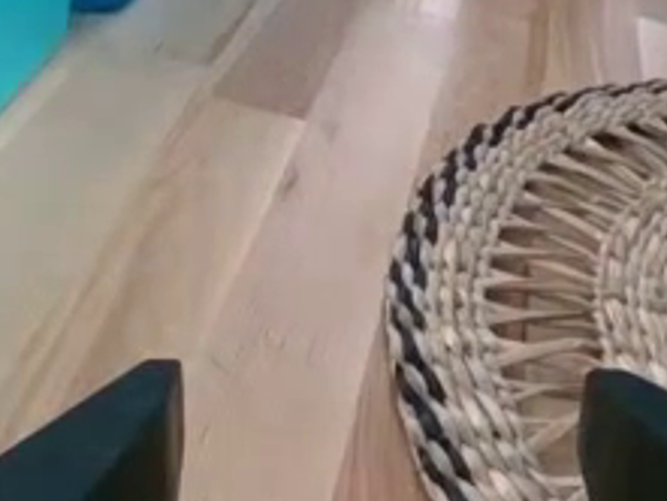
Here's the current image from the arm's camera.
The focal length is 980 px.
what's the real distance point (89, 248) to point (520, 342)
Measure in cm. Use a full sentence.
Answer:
Going straight from point (89, 248) to point (520, 342) covers 13.1 centimetres.
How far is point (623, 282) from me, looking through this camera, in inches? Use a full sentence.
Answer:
Looking through the camera, point (623, 282) is about 12.4 inches away.
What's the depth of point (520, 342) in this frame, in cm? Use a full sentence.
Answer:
From the viewpoint of this photo, point (520, 342) is 28.3 centimetres away.
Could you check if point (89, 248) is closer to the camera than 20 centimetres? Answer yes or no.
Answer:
No.
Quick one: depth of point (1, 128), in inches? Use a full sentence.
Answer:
In camera coordinates, point (1, 128) has a depth of 13.2 inches.
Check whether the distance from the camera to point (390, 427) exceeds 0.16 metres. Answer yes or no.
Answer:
Yes.
